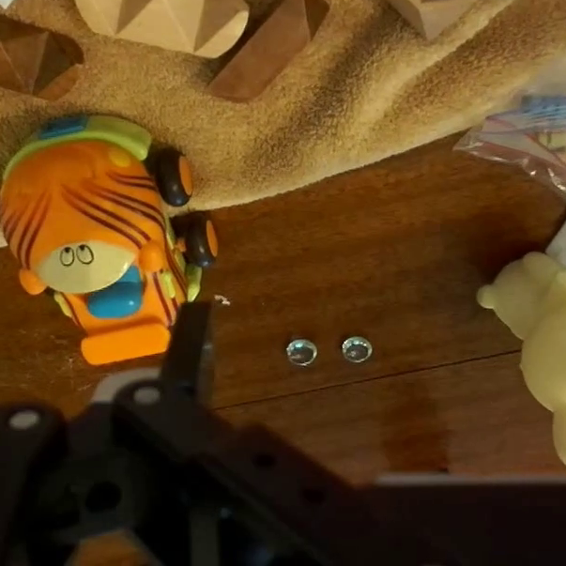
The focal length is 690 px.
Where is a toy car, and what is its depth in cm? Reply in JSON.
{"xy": [101, 254], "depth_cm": 31.3}
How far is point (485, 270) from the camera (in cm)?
39.8
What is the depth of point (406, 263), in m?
0.395
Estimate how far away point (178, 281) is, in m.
0.352
